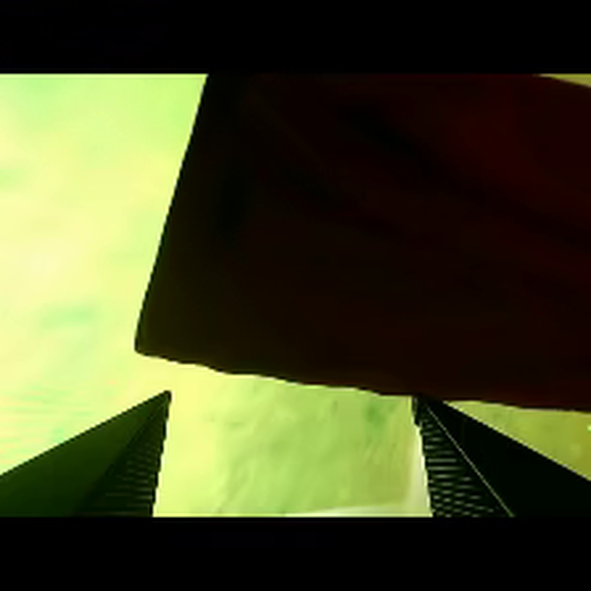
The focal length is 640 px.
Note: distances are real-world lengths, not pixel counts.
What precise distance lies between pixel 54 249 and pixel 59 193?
2.0 cm

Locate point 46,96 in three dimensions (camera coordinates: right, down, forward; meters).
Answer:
(-0.080, -0.073, 0.221)

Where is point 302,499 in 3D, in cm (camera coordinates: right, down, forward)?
(1.1, 8.4, 27.3)

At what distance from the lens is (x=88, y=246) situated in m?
0.230

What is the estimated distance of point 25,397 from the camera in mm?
219

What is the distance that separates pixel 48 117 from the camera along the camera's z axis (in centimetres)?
22.2

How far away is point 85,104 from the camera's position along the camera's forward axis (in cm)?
22.7

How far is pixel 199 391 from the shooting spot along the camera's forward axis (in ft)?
0.820

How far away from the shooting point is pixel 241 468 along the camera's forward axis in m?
0.258

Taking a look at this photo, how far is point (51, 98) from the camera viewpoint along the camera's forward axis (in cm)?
22.2

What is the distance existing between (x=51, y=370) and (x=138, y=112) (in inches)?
3.95

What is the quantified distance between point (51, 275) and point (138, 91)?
76 millimetres

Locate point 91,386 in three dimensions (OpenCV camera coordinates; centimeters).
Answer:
(-6.7, 2.9, 23.0)

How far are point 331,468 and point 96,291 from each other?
0.424ft

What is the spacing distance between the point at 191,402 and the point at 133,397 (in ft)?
0.077

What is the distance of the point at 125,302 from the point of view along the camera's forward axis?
23.8 cm

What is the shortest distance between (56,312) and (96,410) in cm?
3.8

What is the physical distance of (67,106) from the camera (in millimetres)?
225
